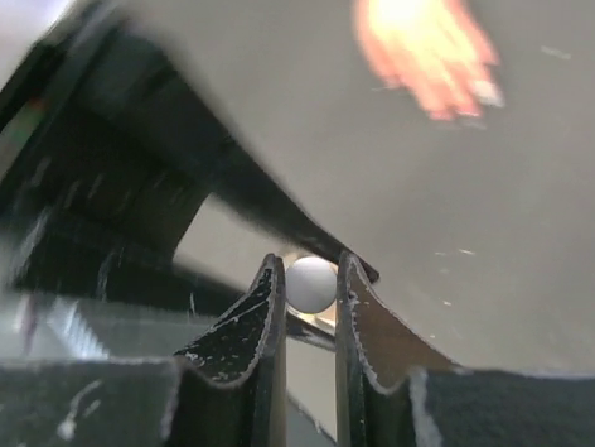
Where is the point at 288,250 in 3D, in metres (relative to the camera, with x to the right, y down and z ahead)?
(-0.003, 0.010, 0.179)

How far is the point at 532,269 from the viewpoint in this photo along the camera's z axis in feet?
1.37

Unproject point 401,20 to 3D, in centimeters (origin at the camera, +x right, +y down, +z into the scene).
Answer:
(9.5, -18.6, 43.8)

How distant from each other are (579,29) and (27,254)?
1.575 ft

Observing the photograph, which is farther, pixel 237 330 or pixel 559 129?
pixel 559 129

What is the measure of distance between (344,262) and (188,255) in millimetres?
410

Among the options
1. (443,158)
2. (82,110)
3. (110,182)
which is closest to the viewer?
(82,110)

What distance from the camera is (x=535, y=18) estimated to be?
438 millimetres

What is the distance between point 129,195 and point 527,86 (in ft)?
1.31

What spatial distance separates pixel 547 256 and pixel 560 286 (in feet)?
0.09

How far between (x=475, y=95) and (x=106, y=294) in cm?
39.7

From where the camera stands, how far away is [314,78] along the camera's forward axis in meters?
0.50

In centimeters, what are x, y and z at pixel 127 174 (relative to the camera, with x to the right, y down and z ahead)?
(-5.2, -1.5, 15.3)

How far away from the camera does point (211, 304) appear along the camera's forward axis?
0.16 m

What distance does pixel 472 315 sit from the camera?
16.87 inches

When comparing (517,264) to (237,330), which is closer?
(237,330)

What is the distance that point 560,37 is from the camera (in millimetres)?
429

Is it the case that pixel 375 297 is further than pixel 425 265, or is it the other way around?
pixel 425 265

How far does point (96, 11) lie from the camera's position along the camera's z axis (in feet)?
0.41

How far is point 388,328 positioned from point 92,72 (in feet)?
0.30

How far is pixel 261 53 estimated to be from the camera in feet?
1.73

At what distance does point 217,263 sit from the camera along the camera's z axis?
514 mm

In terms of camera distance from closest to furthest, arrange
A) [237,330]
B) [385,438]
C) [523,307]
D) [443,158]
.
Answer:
[385,438], [237,330], [523,307], [443,158]
